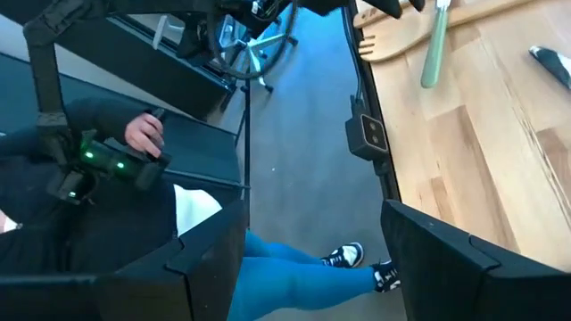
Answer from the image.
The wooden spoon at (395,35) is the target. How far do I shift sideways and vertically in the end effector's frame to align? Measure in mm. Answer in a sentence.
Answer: It's 137mm to the right and 79mm up in the gripper's frame.
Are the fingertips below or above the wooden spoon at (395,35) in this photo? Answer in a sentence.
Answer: In the photo, the fingertips are below the wooden spoon at (395,35).
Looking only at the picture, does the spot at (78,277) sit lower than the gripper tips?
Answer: Yes.
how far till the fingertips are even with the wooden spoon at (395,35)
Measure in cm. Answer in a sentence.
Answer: To be level with the wooden spoon at (395,35), the gripper must still advance 34.4cm.
